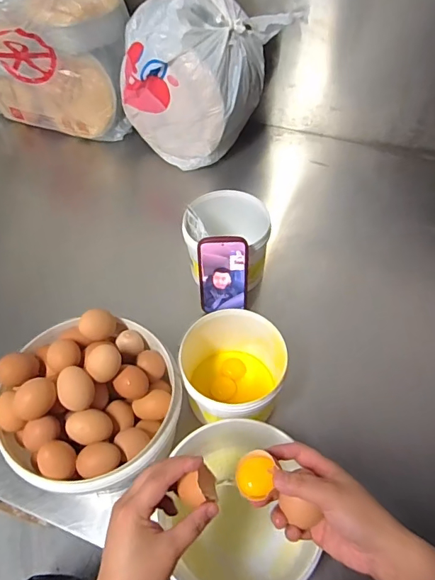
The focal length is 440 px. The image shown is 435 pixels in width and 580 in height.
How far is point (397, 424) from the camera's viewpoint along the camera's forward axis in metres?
0.673

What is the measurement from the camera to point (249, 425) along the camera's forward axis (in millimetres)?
583

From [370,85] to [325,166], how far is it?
209 mm

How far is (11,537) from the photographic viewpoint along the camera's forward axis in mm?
1311

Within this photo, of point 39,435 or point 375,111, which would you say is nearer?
point 39,435

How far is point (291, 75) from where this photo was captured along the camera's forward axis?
1.072 meters

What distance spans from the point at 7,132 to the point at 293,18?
0.820m

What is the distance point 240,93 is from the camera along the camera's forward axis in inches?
36.75

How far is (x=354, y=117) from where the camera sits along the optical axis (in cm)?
109.2

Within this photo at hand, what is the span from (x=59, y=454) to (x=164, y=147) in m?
0.732

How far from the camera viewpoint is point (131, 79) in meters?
0.928

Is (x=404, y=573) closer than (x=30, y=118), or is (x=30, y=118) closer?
(x=404, y=573)

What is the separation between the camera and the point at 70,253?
1.071 meters

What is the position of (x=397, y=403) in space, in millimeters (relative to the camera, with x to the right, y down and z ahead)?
(285, 178, 688)

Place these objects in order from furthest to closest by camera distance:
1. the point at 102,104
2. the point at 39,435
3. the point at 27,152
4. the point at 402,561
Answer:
the point at 27,152 → the point at 102,104 → the point at 39,435 → the point at 402,561

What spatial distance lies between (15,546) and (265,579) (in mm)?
1061

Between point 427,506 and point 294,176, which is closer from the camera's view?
point 427,506

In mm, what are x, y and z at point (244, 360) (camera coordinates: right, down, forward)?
(47, 121, 751)

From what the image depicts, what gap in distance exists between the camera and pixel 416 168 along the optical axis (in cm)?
103.4

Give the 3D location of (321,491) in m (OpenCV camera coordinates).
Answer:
(0.091, 0.176, 0.380)

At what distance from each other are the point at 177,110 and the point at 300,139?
1.160 ft

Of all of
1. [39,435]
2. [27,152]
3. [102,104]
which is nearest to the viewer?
[39,435]

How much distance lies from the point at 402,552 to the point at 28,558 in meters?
1.303
